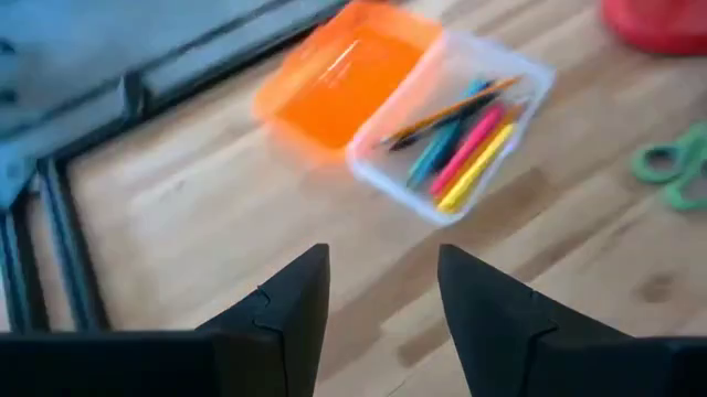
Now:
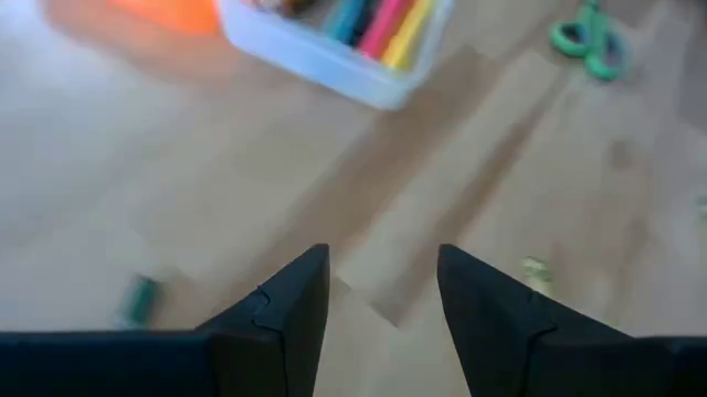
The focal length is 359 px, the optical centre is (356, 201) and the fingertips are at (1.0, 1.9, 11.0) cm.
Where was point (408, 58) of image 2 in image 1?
[459, 198]
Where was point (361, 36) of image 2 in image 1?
[436, 174]
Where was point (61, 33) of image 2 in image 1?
[272, 160]
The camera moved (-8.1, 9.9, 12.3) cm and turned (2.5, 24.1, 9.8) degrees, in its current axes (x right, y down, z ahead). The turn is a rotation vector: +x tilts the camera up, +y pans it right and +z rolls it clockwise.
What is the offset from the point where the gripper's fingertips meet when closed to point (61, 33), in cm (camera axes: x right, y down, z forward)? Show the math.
In image 1: (272, 160)
Lens distortion: small
Corrected for the turn = (272, 160) rotated by (-2.5, -24.1, -9.8) degrees = (78, 202)
Shift in y = 202 - 33 = 169 px
Pixels from centre = 202 - 201 = 1 px
Depth = (focal length * move down - pixels from centre * move ahead) / shift = (359 * 9.9 - 1 * 12.3) / 169 = (3554.1 - 12.3) / 169 = 3541.8 / 169 = 21.0 cm
Right of the camera ≈ -17.5 cm
Down from the camera ≈ -9.9 cm
From the fingertips = (right, down, depth) - fingertips = (-17.5, -9.9, 21.0) - (1.0, 1.9, 11.0) = (-18.5, -11.8, 10.0) cm
Between the fingers? no
